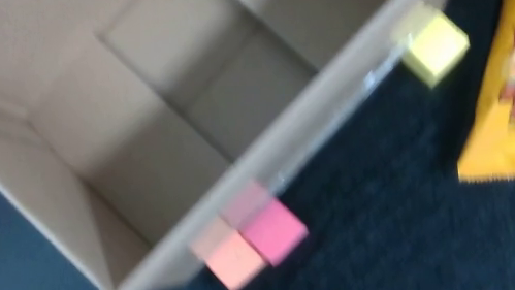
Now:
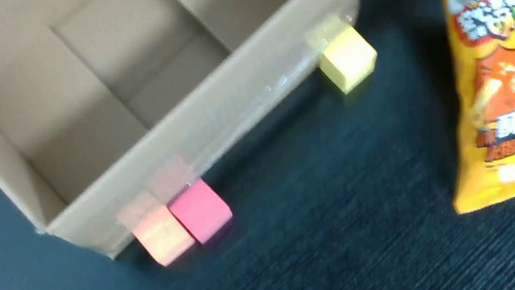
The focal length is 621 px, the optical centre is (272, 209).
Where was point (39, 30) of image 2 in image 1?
[85, 38]
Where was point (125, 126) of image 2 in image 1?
[186, 138]
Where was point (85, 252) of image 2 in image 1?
hidden
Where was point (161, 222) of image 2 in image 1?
[234, 251]
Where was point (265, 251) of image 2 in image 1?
[345, 267]
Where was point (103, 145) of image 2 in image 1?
[165, 160]
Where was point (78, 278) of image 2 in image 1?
out of view
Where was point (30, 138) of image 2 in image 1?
[88, 157]
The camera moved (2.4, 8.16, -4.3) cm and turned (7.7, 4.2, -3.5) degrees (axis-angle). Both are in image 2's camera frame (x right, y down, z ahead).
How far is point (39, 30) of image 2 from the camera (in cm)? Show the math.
Same point in image 1: (85, 38)
Lens distortion: small
Without the rotation = (85, 38) rotated by (-7.7, -4.2, 3.5) degrees = (49, 110)
Parallax in y = 110 - 30 = 80 px
Pixels from centre = 110 - 209 = -99 px
Depth = (focal length * move down - pixels from centre * move ahead) / parallax = (621 * 8.16 - (-99) * (-4.3)) / 80 = (5067.36 - 425.7) / 80 = 4641.66 / 80 = 58.0 cm
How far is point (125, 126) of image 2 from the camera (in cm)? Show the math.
Same point in image 1: (186, 138)
Lens distortion: small
Without the rotation = (186, 138) rotated by (-7.7, -4.2, 3.5) degrees = (142, 215)
Parallax in y = 215 - 126 = 89 px
Pixels from centre = 215 - 209 = 6 px
Depth = (focal length * move down - pixels from centre * move ahead) / parallax = (621 * 8.16 - 6 * (-4.3)) / 89 = (5067.36 - (-25.8)) / 89 = 5093.16 / 89 = 57.2 cm
